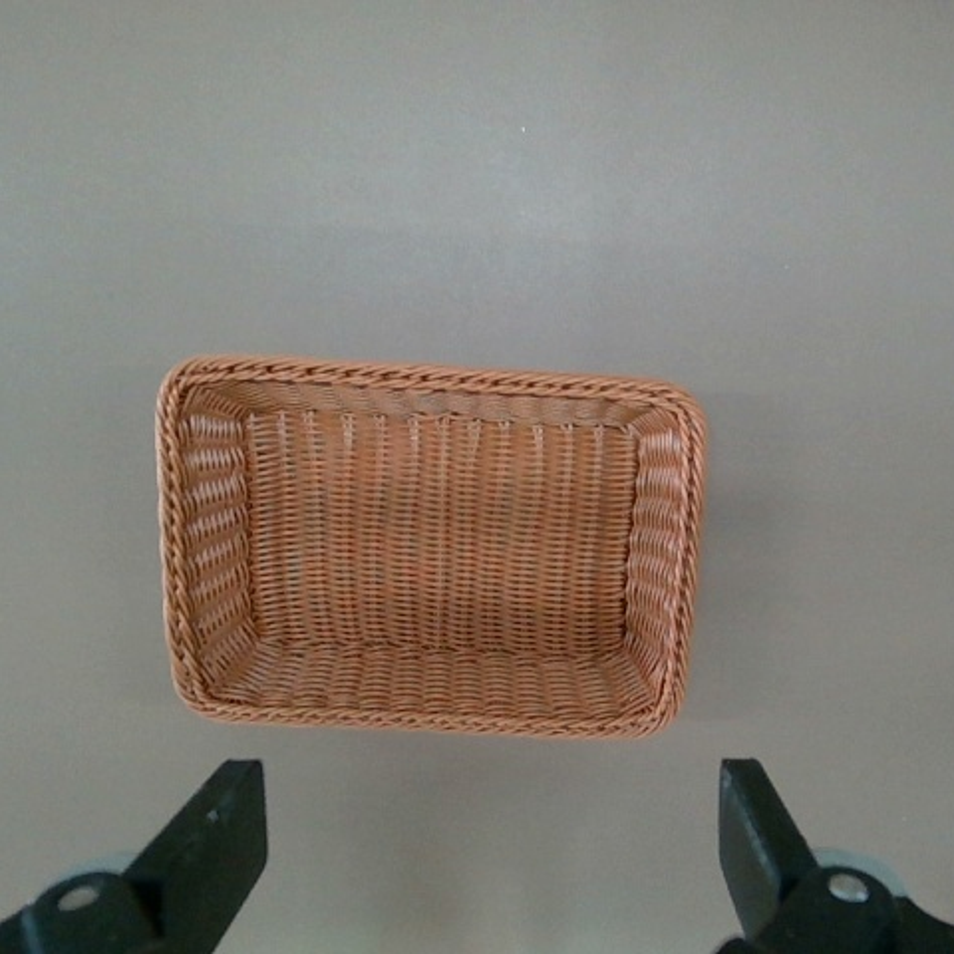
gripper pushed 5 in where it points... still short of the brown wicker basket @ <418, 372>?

Yep

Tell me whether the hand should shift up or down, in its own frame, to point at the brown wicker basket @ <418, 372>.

Up

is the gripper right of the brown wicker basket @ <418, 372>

Yep

